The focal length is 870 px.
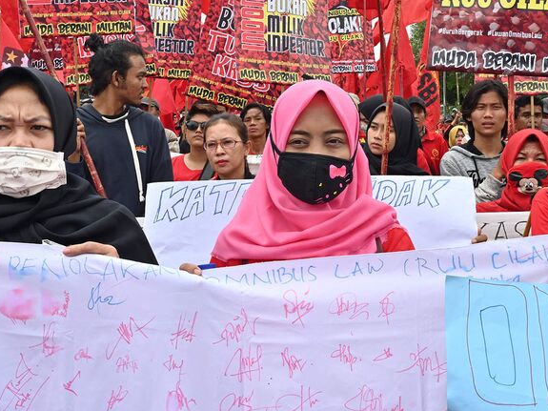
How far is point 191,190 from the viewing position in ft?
14.4

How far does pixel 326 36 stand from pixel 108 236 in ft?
23.7

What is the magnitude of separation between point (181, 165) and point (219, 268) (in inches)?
141

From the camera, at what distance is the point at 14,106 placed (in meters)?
2.50

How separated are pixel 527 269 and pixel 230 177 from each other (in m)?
2.85

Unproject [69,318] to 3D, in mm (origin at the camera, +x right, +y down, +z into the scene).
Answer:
(-558, 307, 2465)

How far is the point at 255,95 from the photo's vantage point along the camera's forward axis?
11.7m

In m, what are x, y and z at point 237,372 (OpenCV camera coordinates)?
(-0.10, 0.45, 2.43)

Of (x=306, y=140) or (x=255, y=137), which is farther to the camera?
(x=255, y=137)

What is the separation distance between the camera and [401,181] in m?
4.39

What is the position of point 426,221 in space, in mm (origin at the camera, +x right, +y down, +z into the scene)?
(748, 79, 4252)

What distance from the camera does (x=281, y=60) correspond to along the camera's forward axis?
908 centimetres

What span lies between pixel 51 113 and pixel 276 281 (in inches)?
31.6

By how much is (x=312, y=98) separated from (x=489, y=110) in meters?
3.25

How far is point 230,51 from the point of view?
36.8ft

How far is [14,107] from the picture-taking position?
2.50 metres

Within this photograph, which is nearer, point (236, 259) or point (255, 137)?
point (236, 259)

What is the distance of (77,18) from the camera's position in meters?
8.43

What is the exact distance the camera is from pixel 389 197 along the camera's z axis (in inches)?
172

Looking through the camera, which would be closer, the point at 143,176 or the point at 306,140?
the point at 306,140

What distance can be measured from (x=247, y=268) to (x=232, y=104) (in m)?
8.12

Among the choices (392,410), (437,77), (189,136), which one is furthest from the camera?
(437,77)

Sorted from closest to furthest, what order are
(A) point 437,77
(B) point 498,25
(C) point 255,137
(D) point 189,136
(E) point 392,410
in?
(E) point 392,410
(B) point 498,25
(D) point 189,136
(C) point 255,137
(A) point 437,77
